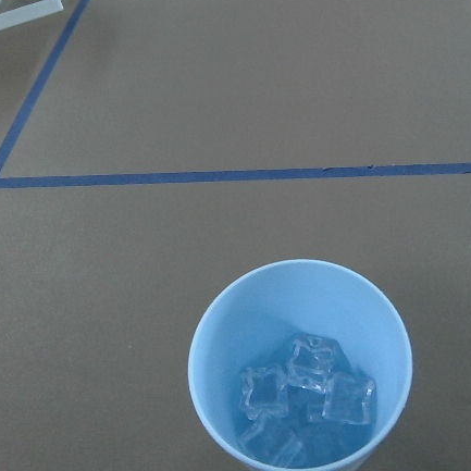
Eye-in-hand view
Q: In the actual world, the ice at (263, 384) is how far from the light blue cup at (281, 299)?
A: 40 mm
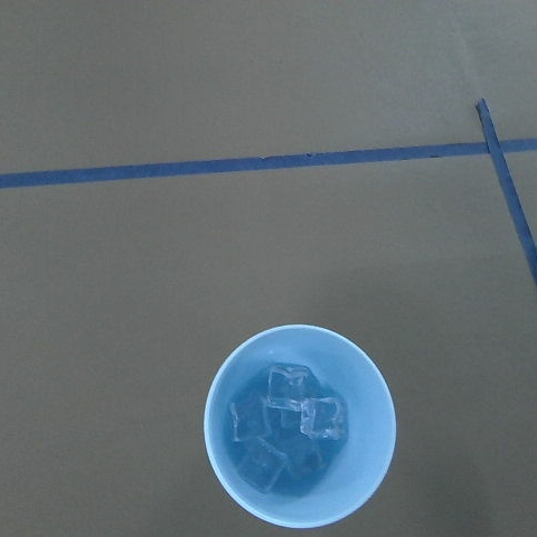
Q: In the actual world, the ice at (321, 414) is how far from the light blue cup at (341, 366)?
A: 36 mm
